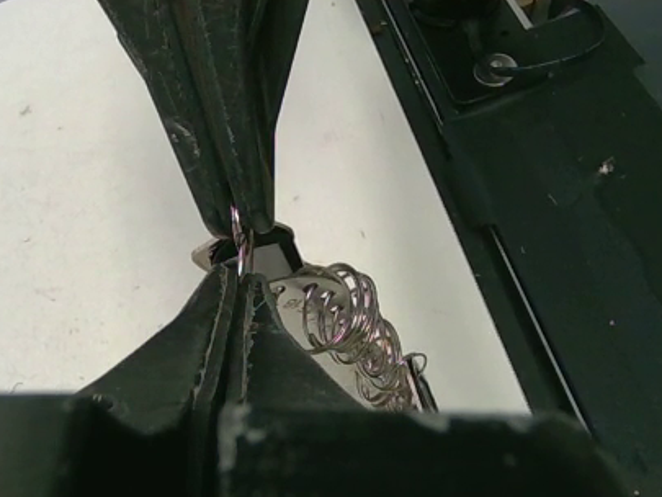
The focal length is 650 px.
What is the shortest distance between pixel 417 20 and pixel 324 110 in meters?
0.10

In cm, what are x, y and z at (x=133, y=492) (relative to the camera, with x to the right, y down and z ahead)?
(-1.5, 1.8, 4.8)

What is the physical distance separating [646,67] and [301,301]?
38.4 cm

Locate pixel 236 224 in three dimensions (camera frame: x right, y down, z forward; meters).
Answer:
(-0.021, -0.005, 0.143)

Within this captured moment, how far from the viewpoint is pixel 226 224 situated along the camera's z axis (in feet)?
0.47

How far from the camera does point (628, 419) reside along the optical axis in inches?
14.13

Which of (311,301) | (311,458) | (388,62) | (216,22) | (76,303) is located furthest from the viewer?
(388,62)

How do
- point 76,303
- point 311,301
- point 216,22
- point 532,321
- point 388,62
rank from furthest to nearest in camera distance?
point 388,62
point 76,303
point 532,321
point 311,301
point 216,22

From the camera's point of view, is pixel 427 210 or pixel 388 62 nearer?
pixel 427 210

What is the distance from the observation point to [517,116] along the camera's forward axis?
0.46 metres

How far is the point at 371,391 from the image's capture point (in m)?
0.20

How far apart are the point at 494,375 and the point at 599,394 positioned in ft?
0.18

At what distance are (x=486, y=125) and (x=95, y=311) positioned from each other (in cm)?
30.8

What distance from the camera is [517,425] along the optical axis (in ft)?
0.11

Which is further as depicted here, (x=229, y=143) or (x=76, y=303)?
(x=76, y=303)

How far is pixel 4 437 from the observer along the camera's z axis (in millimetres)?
31

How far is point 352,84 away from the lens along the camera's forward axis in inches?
19.70

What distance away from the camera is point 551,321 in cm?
38.9

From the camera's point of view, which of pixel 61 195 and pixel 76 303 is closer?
pixel 76 303

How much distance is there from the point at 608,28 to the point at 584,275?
19.7 centimetres

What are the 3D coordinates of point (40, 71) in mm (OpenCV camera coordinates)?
(-282, -172, 589)

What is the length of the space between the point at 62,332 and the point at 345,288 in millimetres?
339

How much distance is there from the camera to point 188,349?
3.73 inches
